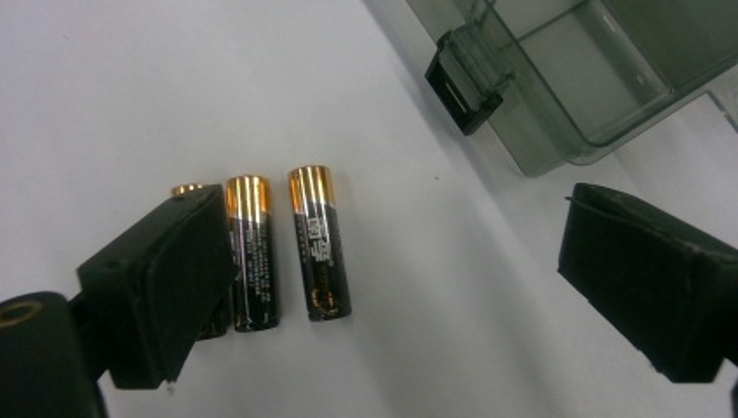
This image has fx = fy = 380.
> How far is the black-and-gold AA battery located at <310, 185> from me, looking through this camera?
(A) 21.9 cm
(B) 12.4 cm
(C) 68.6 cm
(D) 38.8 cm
B
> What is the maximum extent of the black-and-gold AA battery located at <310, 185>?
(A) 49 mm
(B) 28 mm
A
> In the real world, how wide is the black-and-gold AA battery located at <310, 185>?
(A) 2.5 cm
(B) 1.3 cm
B
